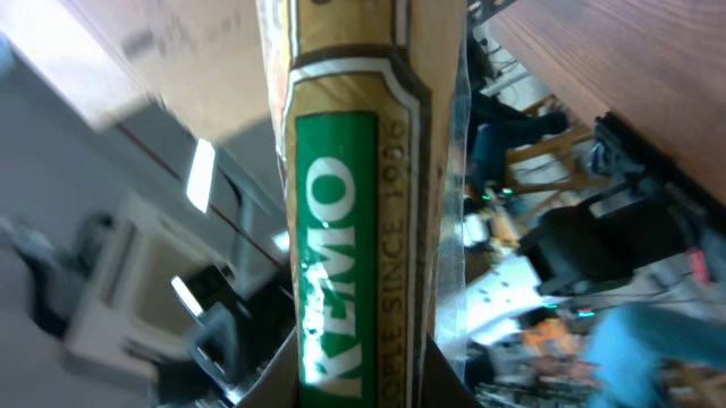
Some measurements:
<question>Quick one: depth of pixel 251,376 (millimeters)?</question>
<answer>327 millimeters from the camera.</answer>
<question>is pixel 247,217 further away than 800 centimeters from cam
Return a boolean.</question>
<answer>false</answer>
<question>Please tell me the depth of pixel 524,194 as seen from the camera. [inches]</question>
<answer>Somewhere near 76.6 inches.</answer>
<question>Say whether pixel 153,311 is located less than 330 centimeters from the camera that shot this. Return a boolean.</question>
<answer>true</answer>
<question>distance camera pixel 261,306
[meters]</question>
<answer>Roughly 0.392 meters from the viewpoint.</answer>
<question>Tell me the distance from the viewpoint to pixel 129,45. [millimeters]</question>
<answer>Estimated at 715 millimeters.</answer>
